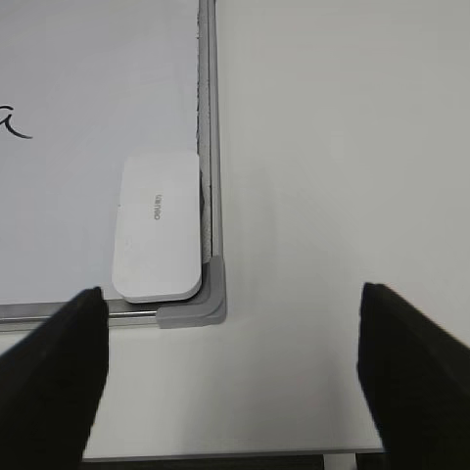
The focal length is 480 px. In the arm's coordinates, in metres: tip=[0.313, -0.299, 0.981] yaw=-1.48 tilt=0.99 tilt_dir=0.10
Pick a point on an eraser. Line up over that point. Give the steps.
Eraser: pixel (159, 224)
Going straight down, the gripper lands at: (231, 437)
Error right in the image ≈ -0.051 m
Error up in the image ≈ 0.140 m
Image right, in the arm's axes = (cos(yaw), sin(yaw)) = (cos(-1.48), sin(-1.48)) = (0.091, -0.996)
Image up, in the arm's axes = (-sin(yaw), cos(yaw)) = (0.996, 0.091)
Move = error right · image right + error up · image up = -0.051 · (0.091, -0.996) + 0.140 · (0.996, 0.091) = (0.135, 0.064) m
Target = tip + move = (0.313, -0.299) + (0.135, 0.064) = (0.448, -0.235) m
Distance to move = √(0.135² + 0.064²) = 0.149 m
Already lined up (within 0.02 m)? 0.149 ≥ 0.02, so no
